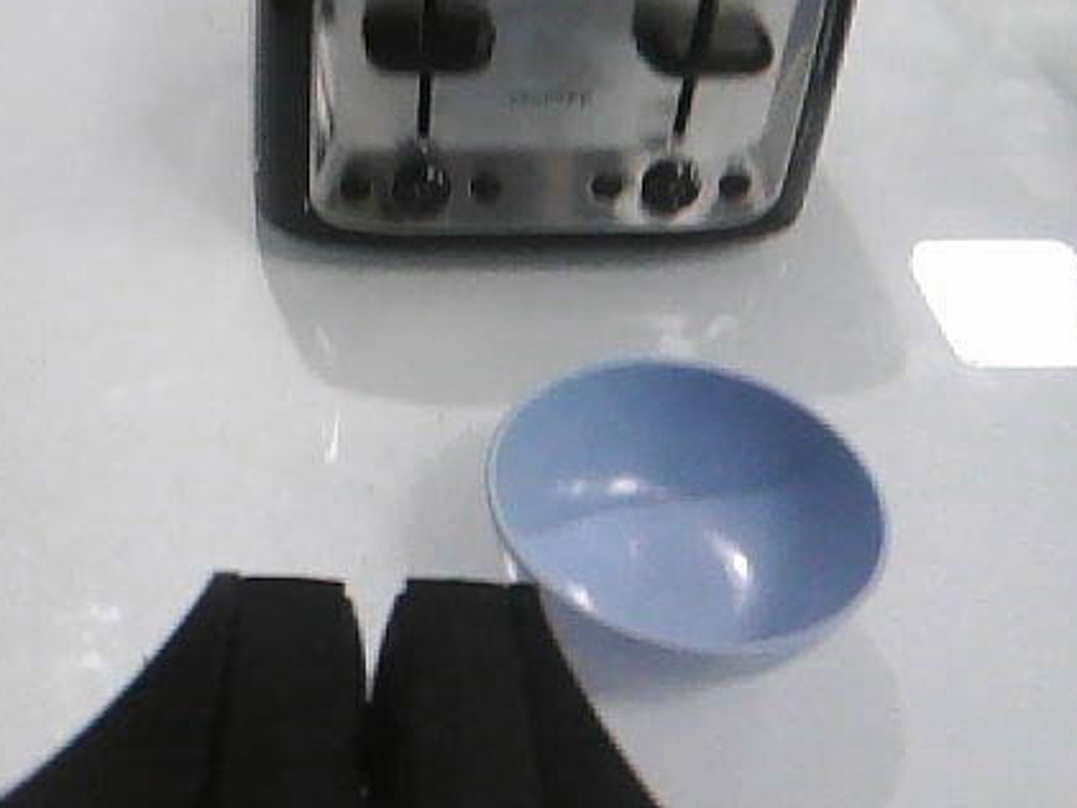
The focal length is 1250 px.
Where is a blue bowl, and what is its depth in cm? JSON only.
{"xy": [676, 505], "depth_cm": 48.4}
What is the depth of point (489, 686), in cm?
9.8
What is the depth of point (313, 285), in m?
0.589
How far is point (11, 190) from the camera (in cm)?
63.8
